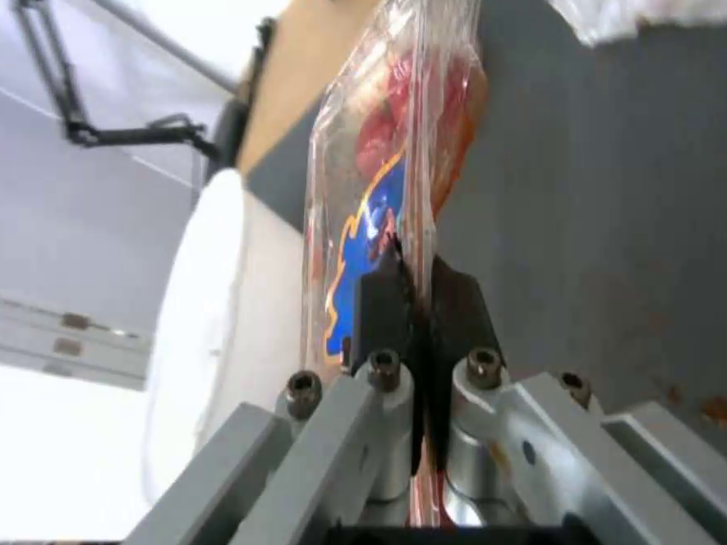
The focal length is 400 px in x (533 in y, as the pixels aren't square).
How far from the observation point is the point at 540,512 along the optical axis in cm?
7.6

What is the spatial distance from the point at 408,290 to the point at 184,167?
1.18m

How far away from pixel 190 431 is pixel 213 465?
0.38 meters

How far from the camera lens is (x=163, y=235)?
3.740 feet

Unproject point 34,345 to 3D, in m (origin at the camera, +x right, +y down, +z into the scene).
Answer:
(-0.695, 0.116, 0.859)

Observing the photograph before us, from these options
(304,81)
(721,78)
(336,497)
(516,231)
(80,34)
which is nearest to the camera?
(336,497)

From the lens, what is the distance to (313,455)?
0.227ft

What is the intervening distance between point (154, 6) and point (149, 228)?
0.48m

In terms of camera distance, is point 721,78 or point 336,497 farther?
point 721,78

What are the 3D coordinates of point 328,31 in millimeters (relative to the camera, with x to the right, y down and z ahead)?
(-46, -237, 523)

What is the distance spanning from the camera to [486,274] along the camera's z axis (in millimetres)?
224

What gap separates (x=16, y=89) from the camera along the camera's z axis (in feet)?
3.18

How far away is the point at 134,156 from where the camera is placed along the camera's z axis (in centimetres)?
114.6

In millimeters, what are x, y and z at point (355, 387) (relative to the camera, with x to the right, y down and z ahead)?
(-2, 18, 84)

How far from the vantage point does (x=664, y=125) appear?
167 mm

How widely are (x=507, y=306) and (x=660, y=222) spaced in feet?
0.24

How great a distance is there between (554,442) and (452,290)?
5.3cm

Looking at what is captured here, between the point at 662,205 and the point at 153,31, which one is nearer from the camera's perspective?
the point at 662,205

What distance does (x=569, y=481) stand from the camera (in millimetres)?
66

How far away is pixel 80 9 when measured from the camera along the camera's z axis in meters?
0.77

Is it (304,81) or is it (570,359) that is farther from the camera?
(304,81)

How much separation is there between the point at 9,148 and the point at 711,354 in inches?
51.45

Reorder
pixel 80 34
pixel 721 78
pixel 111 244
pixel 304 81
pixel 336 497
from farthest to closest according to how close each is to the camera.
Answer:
pixel 111 244
pixel 80 34
pixel 304 81
pixel 721 78
pixel 336 497
